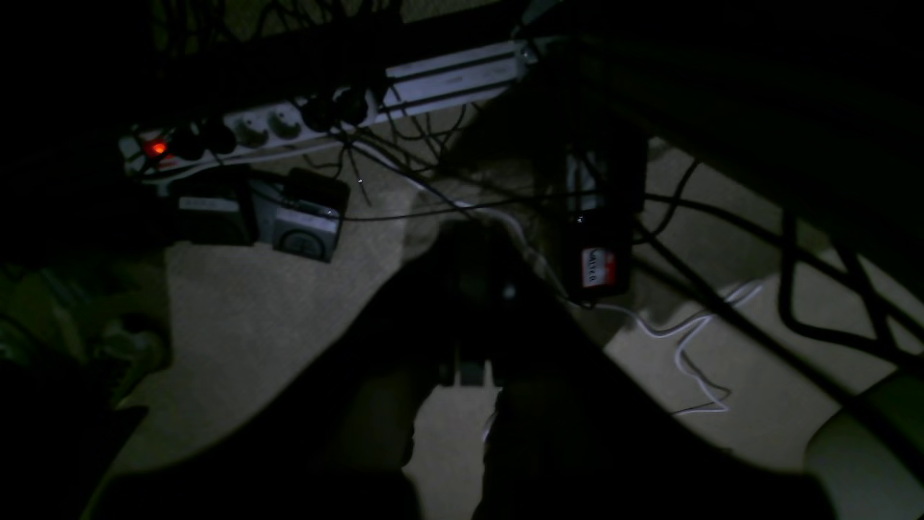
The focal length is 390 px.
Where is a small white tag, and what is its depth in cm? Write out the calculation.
Location: (190, 203)
Edge pixels: (178, 202), (239, 206)
Apparent size = √((239 − 178)² + (206 − 202)²) = 61 px
True size ≈ 8.7 cm
Depth = focal length × true size ÷ apparent size = 390 × 8.7 ÷ 61 = 55.6 cm
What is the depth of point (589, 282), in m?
0.610
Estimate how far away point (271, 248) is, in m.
0.681
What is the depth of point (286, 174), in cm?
60.6
